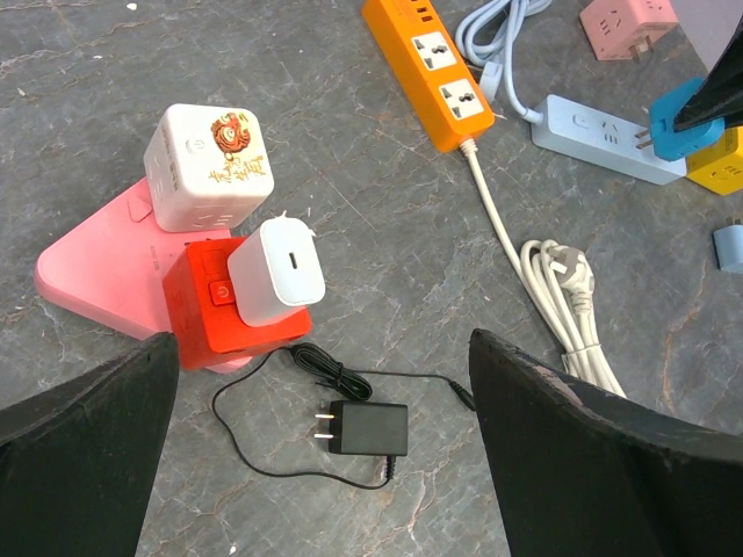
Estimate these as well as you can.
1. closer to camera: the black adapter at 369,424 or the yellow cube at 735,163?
the black adapter
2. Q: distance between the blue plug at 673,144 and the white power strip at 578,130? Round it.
3 in
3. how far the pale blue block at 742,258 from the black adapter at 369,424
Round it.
17 in
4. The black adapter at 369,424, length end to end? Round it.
2 in
